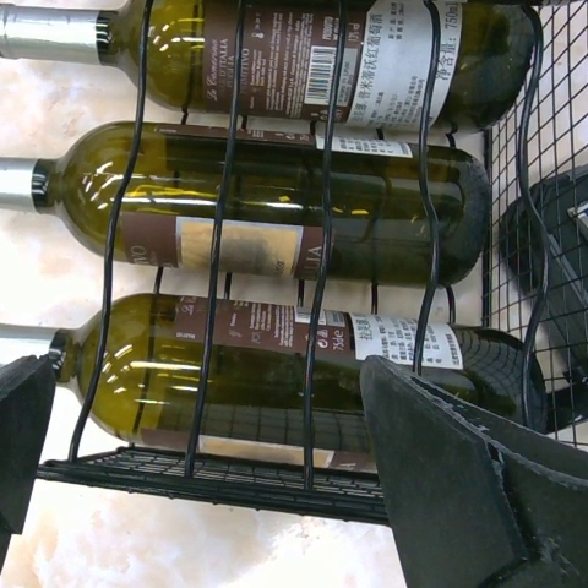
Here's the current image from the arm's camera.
### Along the approach direction, how far must the gripper still advance to reach the dark green wine bottle seen at (145,398) in metres? No need to be exact. Number only.
0.04

### Which direction and how far sideways to align the fingertips with the dark green wine bottle seen at (145,398) in metres? No need to be exact. Number only. Positive means right.
-0.03

